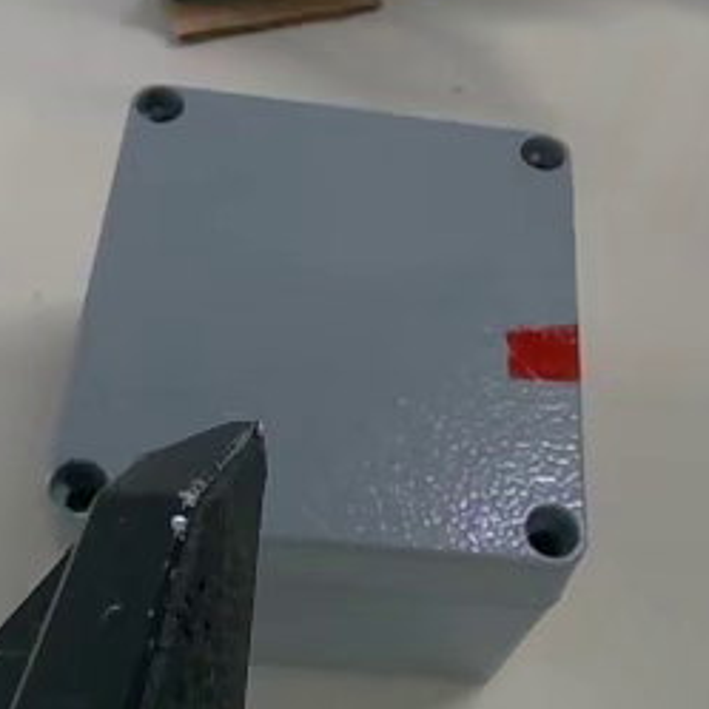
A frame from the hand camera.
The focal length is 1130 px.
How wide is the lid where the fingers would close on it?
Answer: 2.8 inches
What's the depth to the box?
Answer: 6.3 inches
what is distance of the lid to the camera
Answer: 6.5 inches
